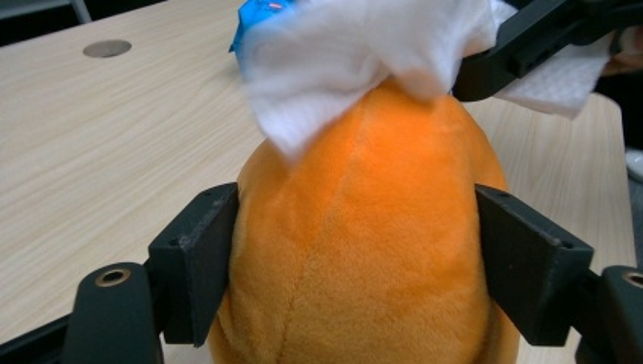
### Distance, the spot at pixel (393, 156) to the wipe at (341, 52)?
2.9 cm.

### More than 5 cm between the camera and the plush at (357, 251)? Answer yes or no.
Yes.

### Which sits further from the lens, the wipe at (341, 52) or the spot at pixel (190, 64)?
The spot at pixel (190, 64).

### What is the depth value of the spot at pixel (252, 202)?
8.6 cm.

### At what distance from the camera does the spot at pixel (569, 61) appear?
11.9 cm.

### If I'm looking through this camera, how far away is the spot at pixel (461, 263)?
7.4 cm.

### Given the spot at pixel (47, 129) and the spot at pixel (393, 156), return the one closer to the camera.
The spot at pixel (393, 156).

